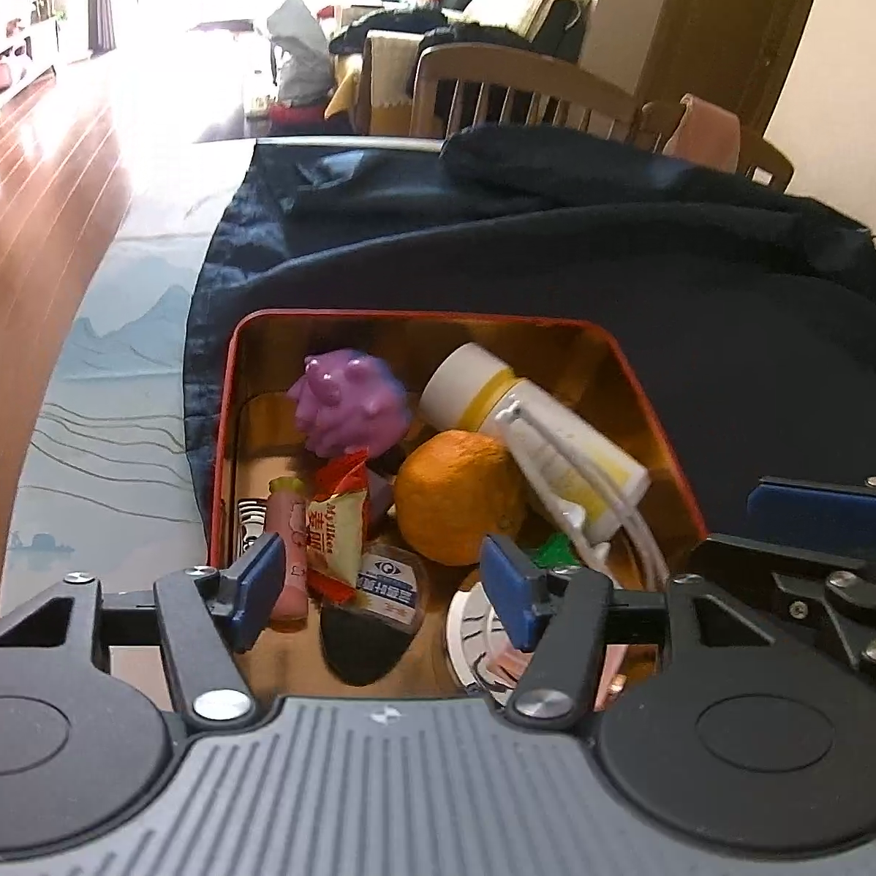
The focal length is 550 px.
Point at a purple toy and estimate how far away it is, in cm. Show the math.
Pixel: (351, 405)
Edge pixels: (294, 418), (404, 390)
Apparent size = √((404 − 294)² + (418 − 390)²) = 114 px
Real size ≈ 4.7 cm
Depth = focal length × real size / apparent size = 550 × 4.7 / 114 = 22.7 cm
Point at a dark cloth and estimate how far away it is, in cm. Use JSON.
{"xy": [395, 19], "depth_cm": 182.8}
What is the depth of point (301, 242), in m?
0.383
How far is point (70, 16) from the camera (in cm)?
282.3
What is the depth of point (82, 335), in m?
0.300
